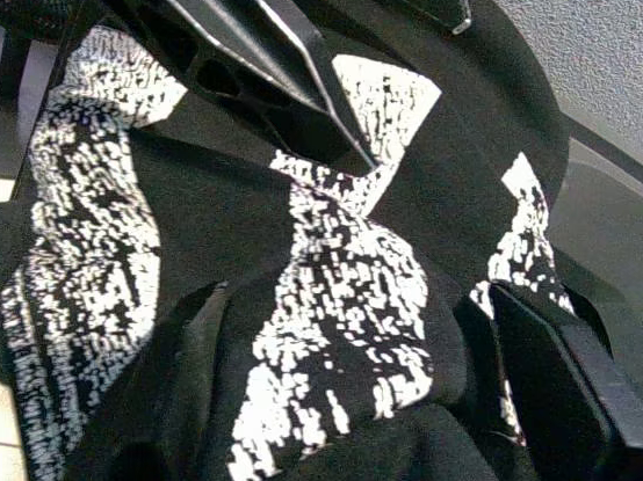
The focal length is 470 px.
The distance separating the surface at <103, 114> and the surface at <176, 13> is roughly 2.5 inches.
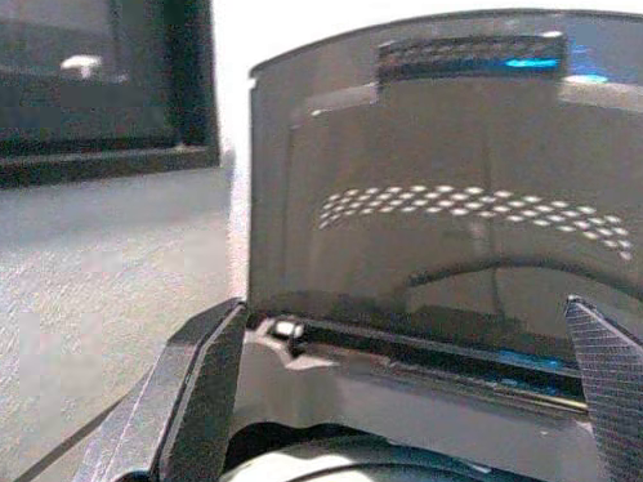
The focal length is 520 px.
The distance separating the surface at <148, 290> and the surface at <318, 121> is roughly 12.0 inches.
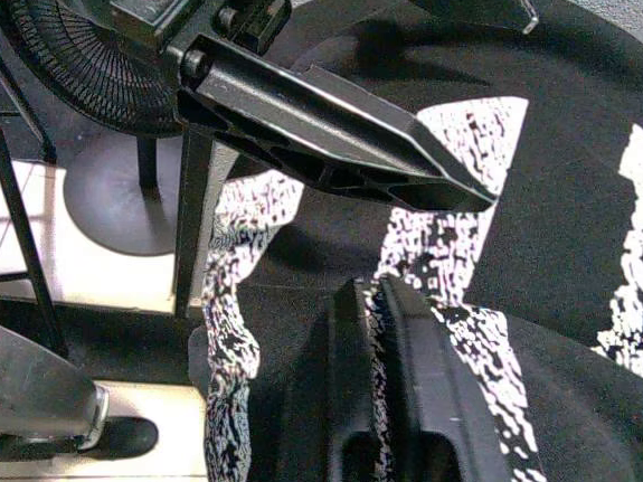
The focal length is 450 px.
The distance separating the surface at <431, 44> and the surface at <341, 238> is roughly 3.3 inches.
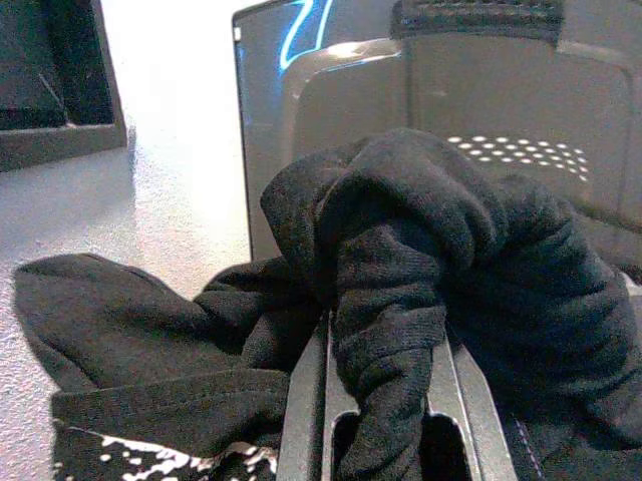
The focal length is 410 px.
The distance separating the surface at <69, 244> and the surface at <121, 303> is roughly 10.9 inches.
